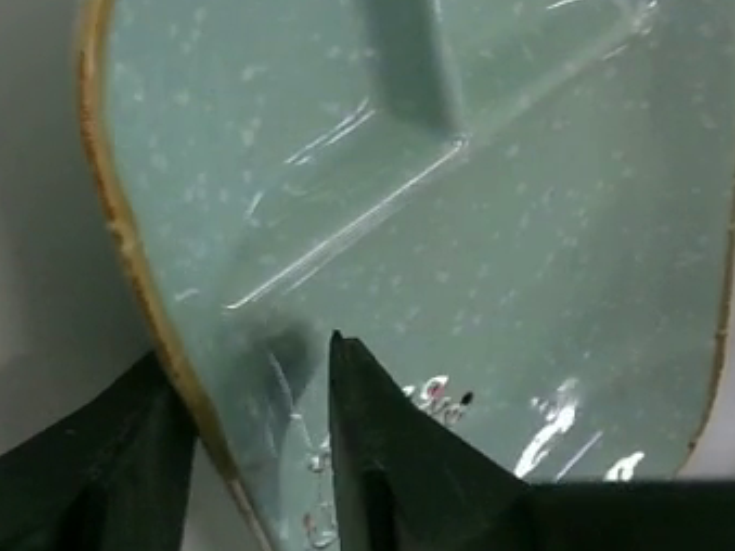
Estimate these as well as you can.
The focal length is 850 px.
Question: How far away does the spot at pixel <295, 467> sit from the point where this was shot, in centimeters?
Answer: ~17.8cm

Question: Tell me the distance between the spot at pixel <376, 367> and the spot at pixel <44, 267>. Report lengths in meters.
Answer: ~0.052m

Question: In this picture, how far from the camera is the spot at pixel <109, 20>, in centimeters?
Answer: ~11.6cm

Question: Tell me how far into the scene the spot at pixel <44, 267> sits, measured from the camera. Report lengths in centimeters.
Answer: ~12.5cm

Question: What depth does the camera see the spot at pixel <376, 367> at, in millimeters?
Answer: ~126mm

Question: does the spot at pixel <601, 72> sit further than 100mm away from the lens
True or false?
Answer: true

